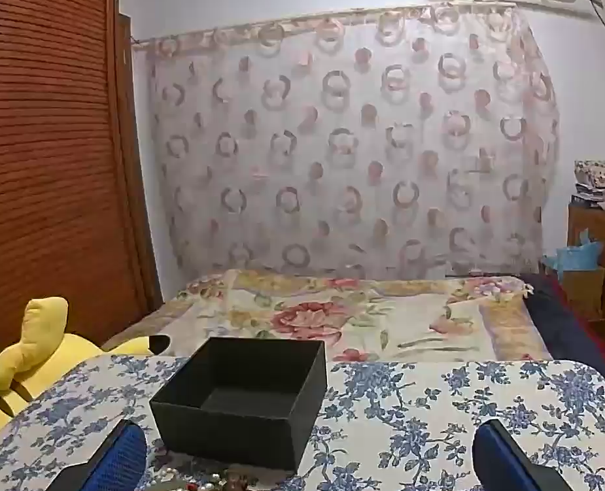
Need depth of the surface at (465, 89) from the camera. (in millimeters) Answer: 1954 mm.
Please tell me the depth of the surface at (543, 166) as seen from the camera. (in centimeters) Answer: 192.5 cm.
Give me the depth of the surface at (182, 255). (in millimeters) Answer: 2499 mm.
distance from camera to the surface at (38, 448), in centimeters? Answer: 32.2 cm.
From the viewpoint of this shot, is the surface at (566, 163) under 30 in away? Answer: No.
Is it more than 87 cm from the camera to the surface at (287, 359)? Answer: No.
